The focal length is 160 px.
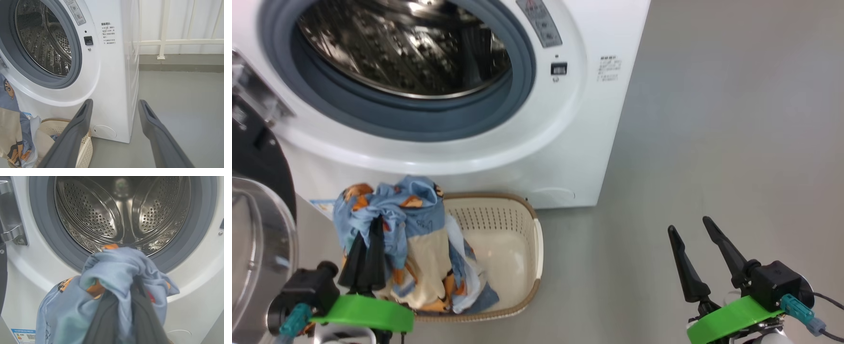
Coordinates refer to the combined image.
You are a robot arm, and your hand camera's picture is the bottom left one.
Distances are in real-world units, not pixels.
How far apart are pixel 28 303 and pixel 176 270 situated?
13.84 inches

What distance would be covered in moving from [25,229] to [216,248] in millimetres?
387

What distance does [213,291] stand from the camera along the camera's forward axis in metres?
0.362

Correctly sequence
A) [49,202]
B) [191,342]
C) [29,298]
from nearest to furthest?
[49,202] → [29,298] → [191,342]

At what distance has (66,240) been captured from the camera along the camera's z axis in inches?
13.21

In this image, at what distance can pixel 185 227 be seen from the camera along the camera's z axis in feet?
1.048

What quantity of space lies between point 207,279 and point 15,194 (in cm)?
41.8

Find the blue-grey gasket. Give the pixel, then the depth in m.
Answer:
(199,230), 0.289 m

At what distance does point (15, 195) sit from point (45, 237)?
3.39 inches

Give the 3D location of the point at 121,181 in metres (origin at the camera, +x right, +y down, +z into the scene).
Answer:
(0.031, -0.272, 0.512)

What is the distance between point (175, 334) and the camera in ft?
1.535

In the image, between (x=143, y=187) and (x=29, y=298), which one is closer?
(x=29, y=298)

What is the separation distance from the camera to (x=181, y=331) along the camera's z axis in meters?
0.459

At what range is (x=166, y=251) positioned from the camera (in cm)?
36.6

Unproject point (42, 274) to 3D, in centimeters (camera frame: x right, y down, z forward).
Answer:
(-15.0, 3.1, 35.6)

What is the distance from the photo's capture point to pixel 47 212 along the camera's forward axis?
27.9 cm

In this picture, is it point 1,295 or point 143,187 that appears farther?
point 143,187

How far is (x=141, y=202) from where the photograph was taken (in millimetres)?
580

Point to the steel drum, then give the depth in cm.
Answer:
(123,199), 56.6 cm
